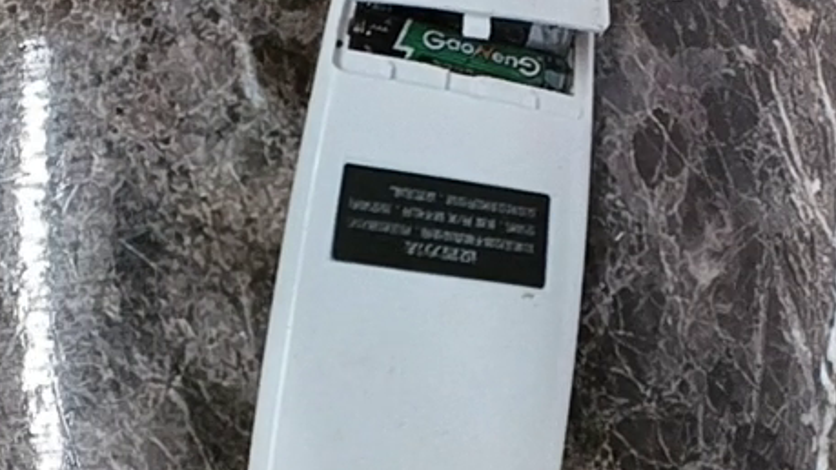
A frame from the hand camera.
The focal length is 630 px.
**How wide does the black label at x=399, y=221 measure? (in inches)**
0.6 inches, roughly.

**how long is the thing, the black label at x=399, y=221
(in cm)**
It's about 3.7 centimeters long.

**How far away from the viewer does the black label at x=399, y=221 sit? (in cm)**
Roughly 10.4 centimeters.

